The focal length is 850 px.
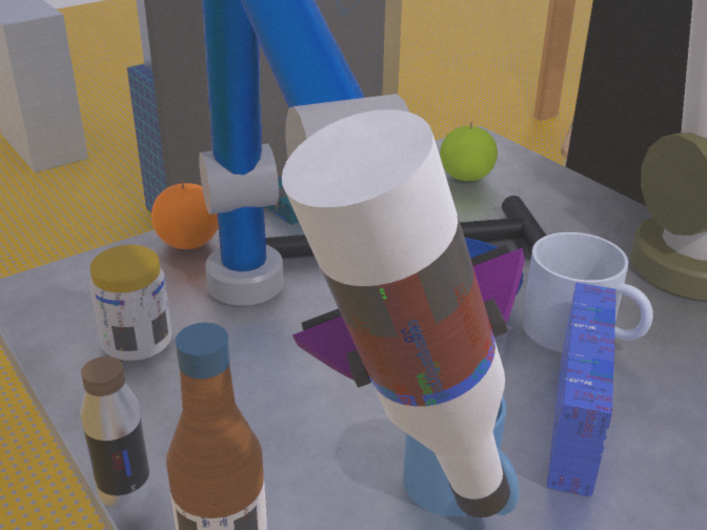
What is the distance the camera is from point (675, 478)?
0.708m

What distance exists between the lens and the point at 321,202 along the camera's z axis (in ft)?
1.012

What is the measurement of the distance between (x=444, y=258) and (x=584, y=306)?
1.485 feet

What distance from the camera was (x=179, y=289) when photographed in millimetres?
923

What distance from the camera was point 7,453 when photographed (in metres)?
1.924

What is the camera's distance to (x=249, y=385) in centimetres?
79.4

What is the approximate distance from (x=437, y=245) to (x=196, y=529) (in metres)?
0.295

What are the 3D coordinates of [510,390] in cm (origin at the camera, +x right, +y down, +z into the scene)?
(14.5, 11.6, 79.5)

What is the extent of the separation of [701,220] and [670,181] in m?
0.054

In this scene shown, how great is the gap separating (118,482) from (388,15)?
92.72 inches

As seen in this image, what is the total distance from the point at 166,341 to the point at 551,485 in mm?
382

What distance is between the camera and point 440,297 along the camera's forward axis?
1.109 ft

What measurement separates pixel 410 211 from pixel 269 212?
767 millimetres

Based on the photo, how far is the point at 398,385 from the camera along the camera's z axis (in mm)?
369

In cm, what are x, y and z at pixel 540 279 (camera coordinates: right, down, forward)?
(17.8, 1.4, 82.2)

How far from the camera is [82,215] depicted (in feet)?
9.313

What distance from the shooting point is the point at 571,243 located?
2.864 feet

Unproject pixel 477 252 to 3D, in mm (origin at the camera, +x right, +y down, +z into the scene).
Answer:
(135, -13, 942)
